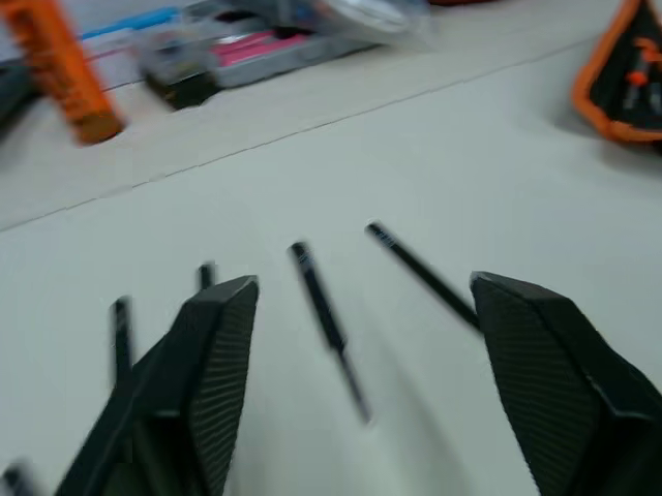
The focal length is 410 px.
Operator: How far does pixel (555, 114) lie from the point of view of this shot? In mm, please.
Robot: 280 mm
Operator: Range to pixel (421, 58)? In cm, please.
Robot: 38 cm
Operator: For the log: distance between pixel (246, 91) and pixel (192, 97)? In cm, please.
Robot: 5 cm
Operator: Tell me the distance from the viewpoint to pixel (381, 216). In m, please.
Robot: 0.23 m
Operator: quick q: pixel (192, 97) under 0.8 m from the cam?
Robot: Yes
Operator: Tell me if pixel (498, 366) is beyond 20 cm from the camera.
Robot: No
